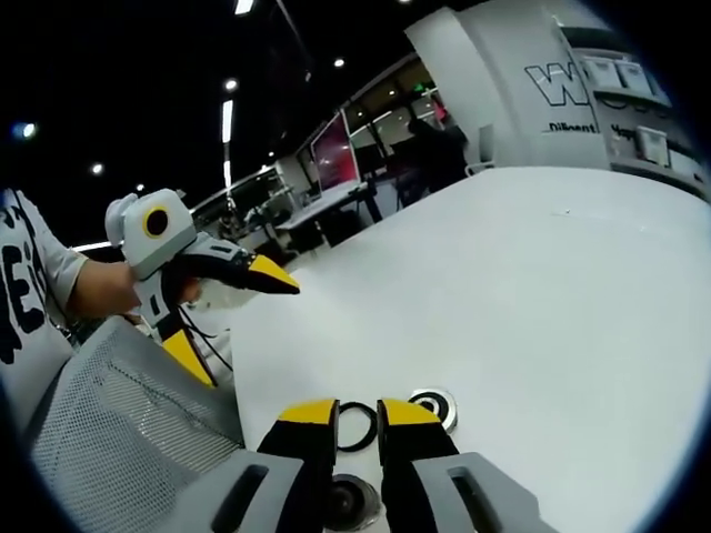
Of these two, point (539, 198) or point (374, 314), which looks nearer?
point (374, 314)

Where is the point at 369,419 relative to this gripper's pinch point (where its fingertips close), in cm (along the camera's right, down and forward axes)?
(0.5, 4.7, 3.8)

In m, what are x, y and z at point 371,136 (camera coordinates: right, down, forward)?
(0.214, -2.281, 3.168)

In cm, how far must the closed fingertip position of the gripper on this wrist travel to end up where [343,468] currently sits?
7.5

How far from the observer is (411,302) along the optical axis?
0.274 metres

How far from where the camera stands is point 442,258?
1.092ft

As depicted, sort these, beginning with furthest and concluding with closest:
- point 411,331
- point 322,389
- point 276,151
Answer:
point 276,151, point 411,331, point 322,389

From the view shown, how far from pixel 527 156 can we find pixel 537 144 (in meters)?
0.142

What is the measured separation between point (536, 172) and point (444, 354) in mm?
756

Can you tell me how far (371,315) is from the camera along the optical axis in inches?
11.09

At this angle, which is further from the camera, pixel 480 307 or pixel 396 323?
pixel 396 323

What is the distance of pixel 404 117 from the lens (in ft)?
8.636

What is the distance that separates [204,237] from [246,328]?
0.233m

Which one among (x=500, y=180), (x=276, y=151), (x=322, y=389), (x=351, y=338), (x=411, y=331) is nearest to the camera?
(x=322, y=389)

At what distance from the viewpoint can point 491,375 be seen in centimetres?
15.1

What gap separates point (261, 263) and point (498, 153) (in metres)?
2.116

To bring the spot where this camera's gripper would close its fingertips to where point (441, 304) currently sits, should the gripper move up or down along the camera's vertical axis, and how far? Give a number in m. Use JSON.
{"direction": "up", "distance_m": 0.037}

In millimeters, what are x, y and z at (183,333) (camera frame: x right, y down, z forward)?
(-127, 38, 135)

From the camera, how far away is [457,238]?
36.9cm

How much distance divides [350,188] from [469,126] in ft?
5.871

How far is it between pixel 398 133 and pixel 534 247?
11.139 ft

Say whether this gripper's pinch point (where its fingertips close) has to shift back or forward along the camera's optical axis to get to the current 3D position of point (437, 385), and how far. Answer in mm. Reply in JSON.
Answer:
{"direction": "forward", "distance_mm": 41}

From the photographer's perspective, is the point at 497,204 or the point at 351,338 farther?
the point at 497,204

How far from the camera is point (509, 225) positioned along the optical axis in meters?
0.333

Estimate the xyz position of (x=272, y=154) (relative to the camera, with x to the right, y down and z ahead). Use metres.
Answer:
(-1.712, -2.561, 4.024)

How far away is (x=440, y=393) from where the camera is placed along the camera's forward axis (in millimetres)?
140

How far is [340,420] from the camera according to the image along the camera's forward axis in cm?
17.1
